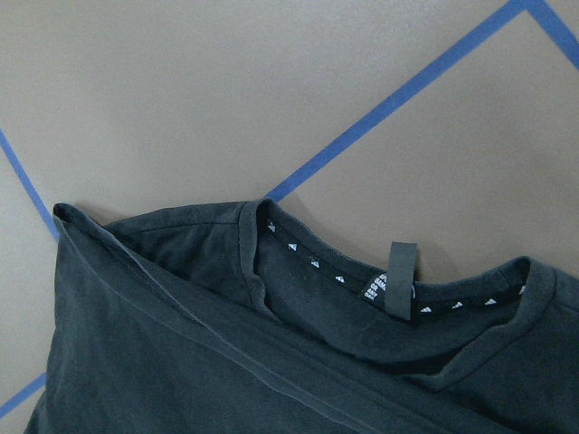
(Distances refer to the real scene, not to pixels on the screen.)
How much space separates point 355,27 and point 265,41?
2.59 inches

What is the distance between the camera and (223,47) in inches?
12.37

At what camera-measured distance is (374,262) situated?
282 mm

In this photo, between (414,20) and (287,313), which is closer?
(414,20)

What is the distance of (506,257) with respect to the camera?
25.7cm

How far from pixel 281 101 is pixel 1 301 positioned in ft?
1.12

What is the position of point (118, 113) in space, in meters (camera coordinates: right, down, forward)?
(-0.143, -0.085, 0.346)

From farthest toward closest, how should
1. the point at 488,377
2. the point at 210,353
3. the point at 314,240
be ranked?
the point at 210,353
the point at 314,240
the point at 488,377

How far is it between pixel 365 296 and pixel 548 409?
0.12 meters

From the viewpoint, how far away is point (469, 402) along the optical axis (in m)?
0.26

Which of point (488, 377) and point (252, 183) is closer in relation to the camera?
point (488, 377)

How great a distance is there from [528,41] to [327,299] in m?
0.20

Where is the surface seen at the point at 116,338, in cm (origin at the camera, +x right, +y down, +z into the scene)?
(-14.7, 10.4, 35.3)

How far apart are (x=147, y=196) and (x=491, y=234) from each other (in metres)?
0.26

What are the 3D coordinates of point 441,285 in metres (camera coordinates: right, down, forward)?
(0.094, 0.044, 0.261)

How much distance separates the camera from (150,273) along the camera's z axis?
1.080 ft

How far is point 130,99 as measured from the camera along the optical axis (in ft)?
1.12

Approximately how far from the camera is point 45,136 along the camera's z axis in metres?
0.38

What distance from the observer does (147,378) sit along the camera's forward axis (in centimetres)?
34.3

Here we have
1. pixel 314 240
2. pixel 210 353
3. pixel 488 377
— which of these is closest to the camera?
pixel 488 377

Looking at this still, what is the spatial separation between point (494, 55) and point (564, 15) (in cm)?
4.1

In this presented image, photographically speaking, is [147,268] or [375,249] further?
[147,268]

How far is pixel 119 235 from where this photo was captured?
35.0cm
